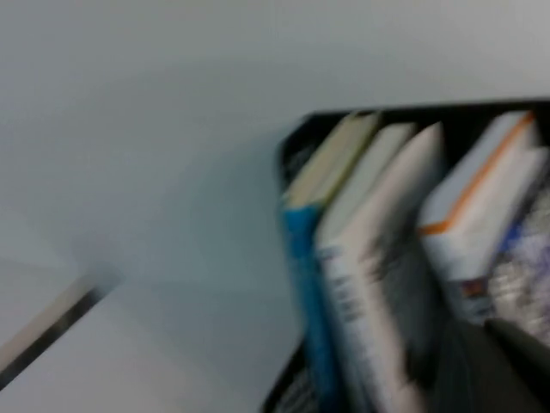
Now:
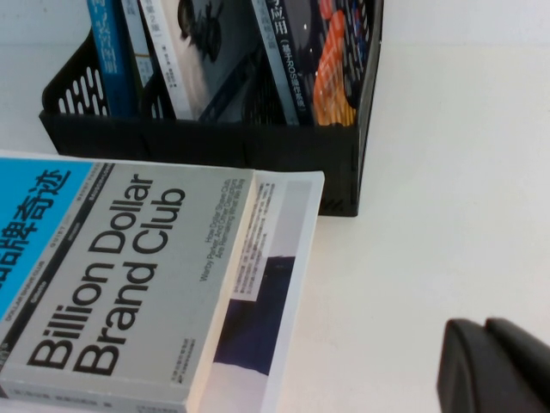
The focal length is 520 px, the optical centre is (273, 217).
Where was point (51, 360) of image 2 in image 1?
out of view
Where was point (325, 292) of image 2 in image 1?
out of view
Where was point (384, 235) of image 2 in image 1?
out of view
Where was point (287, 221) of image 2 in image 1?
out of view
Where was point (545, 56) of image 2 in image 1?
out of view
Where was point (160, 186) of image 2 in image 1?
out of view
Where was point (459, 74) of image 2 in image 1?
out of view
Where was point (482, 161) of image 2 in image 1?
out of view
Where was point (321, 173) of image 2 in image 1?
out of view
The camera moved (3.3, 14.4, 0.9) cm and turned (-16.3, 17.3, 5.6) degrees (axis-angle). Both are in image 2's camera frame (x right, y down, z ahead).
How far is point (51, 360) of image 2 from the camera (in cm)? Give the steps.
Match in image 1: out of view, so can't triangulate
Depth by eye ≈ 28.6 cm
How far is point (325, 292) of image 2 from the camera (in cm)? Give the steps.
Match in image 1: out of view, so can't triangulate
Depth by eye ≈ 38.0 cm
